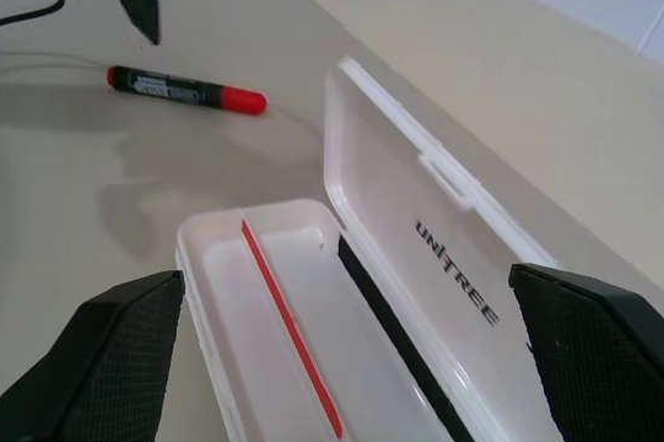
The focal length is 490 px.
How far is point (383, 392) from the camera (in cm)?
21.4
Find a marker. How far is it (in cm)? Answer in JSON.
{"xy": [184, 90], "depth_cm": 37.1}
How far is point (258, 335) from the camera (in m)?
0.225
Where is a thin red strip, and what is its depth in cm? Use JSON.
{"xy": [290, 323], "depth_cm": 23.3}
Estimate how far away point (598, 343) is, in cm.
7.2
